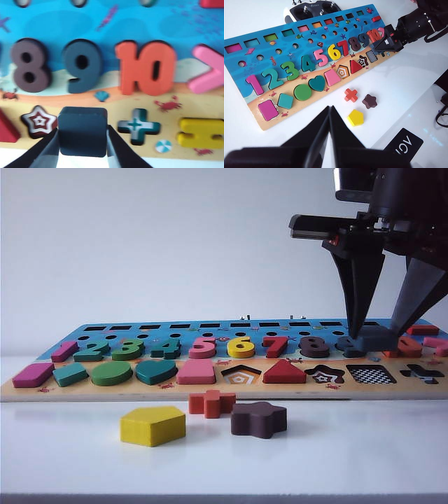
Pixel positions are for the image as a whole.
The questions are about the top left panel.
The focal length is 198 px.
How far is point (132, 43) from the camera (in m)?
0.129
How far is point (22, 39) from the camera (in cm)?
14.0
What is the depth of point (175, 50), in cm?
13.5
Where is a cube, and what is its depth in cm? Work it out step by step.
Location: (82, 124)
Opposite edges: (81, 156), (83, 107)
Size in pixels = sqrt((83 - 81)^2 + (156 - 107)^2) = 49 px
Actual size ≈ 3.2 cm
Distance from the camera = focal length * actual size / size in pixels = 198 * 3.2 / 49 = 12.9 cm
